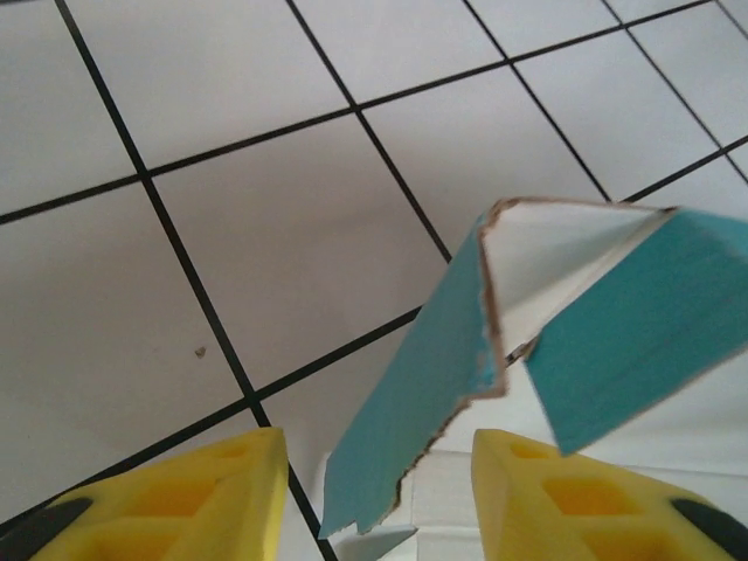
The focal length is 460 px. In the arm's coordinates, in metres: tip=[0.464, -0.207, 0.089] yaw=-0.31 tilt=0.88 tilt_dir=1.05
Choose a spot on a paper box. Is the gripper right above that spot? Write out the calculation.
Paper box: at (573, 312)
Spot straight below the gripper: (378, 451)
Offset right in the picture ≈ 0.027 m
Offset up in the picture ≈ 0.021 m
Picture right, in the arm's axes = (cos(yaw), sin(yaw)) = (cos(-0.31), sin(-0.31)) = (0.952, -0.305)
Picture up, in the arm's axes = (-sin(yaw), cos(yaw)) = (0.305, 0.952)
Move = offset right * picture right + offset up * picture up = 0.027 * (0.952, -0.305) + 0.021 * (0.305, 0.952) = (0.032, 0.012) m
Target = tip + move = (0.464, -0.207) + (0.032, 0.012) = (0.496, -0.195) m
Distance to move = sqrt(0.032^2 + 0.012^2) = 0.034 m
Lined up (within 0.02 m)? 0.034 >= 0.02, so no
